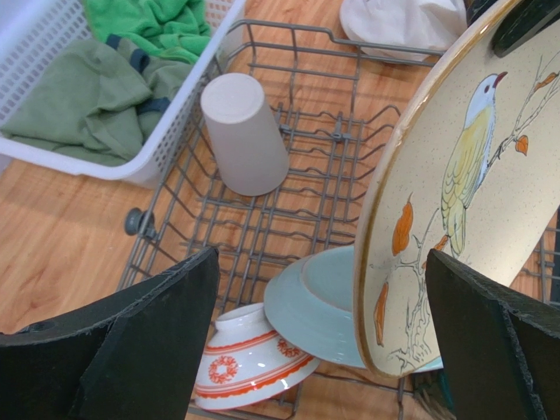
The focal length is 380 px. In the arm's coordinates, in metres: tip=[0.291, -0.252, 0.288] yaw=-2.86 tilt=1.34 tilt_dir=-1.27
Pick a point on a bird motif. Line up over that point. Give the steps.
Bird motif: pixel (467, 162)
Where the gripper would land: (337, 326)
Error right in the image ~ 0.065 m
Error up in the image ~ 0.049 m
Image right, in the arm's axes = (cos(yaw), sin(yaw)) = (cos(-2.86), sin(-2.86)) = (-0.961, -0.278)
Image up, in the arm's axes = (-sin(yaw), cos(yaw)) = (0.278, -0.961)
Move = error right * image right + error up * image up = 0.065 * (-0.961, -0.278) + 0.049 * (0.278, -0.961) = (-0.049, -0.065) m
Goal = tip + move = (0.291, -0.252) + (-0.049, -0.065) = (0.242, -0.317) m
Length of the move = sqrt((-0.049)**2 + (-0.065)**2) = 0.081 m
Lined up before moving (within 0.02 m)? 0.081 >= 0.02, so no
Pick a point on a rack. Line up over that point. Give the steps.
Rack: pixel (268, 229)
Where the gripper would land: (337, 326)
Error right in the image ~ -0.087 m
Error up in the image ~ 0.134 m
Image right, in the arm's axes = (cos(yaw), sin(yaw)) = (cos(-2.86), sin(-2.86)) = (-0.961, -0.278)
Image up, in the arm's axes = (-sin(yaw), cos(yaw)) = (0.278, -0.961)
Move = error right * image right + error up * image up = -0.087 * (-0.961, -0.278) + 0.134 * (0.278, -0.961) = (0.121, -0.105) m
Goal = tip + move = (0.291, -0.252) + (0.121, -0.105) = (0.412, -0.357) m
Length of the move = sqrt(0.121**2 + (-0.105)**2) = 0.160 m
Lined up before moving (within 0.02 m)? 0.160 >= 0.02, so no
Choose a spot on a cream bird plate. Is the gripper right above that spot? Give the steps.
Cream bird plate: pixel (493, 137)
Where the gripper would land: (337, 326)
Error right in the image ~ 0.080 m
Error up in the image ~ 0.062 m
Image right, in the arm's axes = (cos(yaw), sin(yaw)) = (cos(-2.86), sin(-2.86)) = (-0.961, -0.278)
Image up, in the arm's axes = (-sin(yaw), cos(yaw)) = (0.278, -0.961)
Move = error right * image right + error up * image up = 0.080 * (-0.961, -0.278) + 0.062 * (0.278, -0.961) = (-0.060, -0.082) m
Goal = tip + move = (0.291, -0.252) + (-0.060, -0.082) = (0.231, -0.334) m
Length of the move = sqrt((-0.060)**2 + (-0.082)**2) = 0.102 m
Lined up (within 0.02 m)? 0.102 >= 0.02, so no
